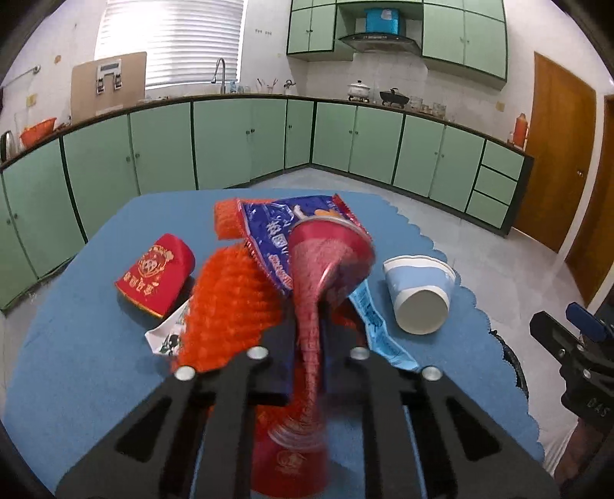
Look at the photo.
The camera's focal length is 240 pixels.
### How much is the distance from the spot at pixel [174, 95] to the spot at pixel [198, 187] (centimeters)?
87.4

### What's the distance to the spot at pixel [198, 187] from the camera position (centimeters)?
151.7

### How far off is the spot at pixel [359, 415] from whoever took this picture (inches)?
5.4

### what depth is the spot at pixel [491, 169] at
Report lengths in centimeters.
141.3

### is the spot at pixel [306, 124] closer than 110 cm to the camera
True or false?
false

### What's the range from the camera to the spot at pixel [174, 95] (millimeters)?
1359

